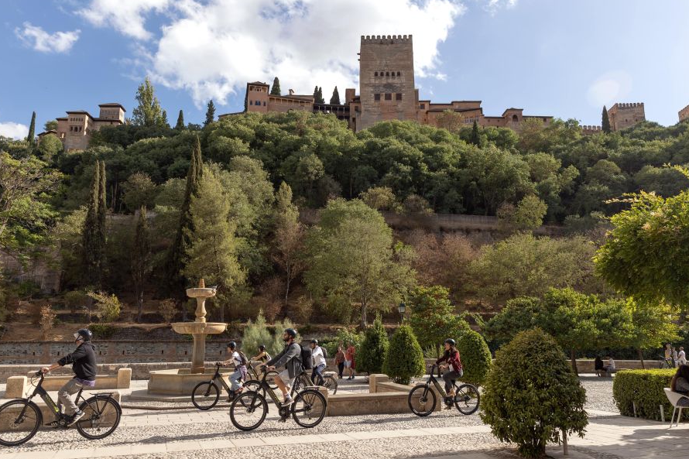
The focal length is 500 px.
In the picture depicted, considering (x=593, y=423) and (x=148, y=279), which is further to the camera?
(x=148, y=279)

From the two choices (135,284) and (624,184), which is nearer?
(135,284)

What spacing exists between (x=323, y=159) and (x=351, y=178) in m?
4.01

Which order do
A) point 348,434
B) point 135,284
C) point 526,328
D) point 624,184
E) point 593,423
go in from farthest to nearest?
1. point 624,184
2. point 135,284
3. point 526,328
4. point 593,423
5. point 348,434

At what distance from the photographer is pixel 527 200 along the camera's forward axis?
5176 centimetres

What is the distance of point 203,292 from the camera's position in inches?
602

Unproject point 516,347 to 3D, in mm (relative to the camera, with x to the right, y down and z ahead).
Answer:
(2426, 1657, 7041)

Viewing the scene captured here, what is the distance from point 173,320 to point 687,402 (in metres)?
35.7

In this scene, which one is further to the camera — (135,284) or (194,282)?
(135,284)

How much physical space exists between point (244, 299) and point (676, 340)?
27.8m

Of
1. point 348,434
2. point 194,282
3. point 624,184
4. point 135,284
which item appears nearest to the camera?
point 348,434

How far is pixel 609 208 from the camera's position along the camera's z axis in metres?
57.2

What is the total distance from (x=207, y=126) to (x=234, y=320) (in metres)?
35.3

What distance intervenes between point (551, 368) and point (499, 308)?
3705 cm

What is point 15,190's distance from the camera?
38.1 m

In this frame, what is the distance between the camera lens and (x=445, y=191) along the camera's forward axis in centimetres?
5627

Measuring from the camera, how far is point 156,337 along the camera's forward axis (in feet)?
118

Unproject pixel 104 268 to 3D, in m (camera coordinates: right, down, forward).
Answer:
(-19.03, 3.13, 40.03)

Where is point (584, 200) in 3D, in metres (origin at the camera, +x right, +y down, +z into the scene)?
(27.47, -3.37, 57.24)

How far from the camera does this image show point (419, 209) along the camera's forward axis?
5208 centimetres

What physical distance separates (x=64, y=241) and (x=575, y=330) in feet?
128

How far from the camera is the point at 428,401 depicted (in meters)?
11.3

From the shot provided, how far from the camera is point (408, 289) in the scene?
1479 inches
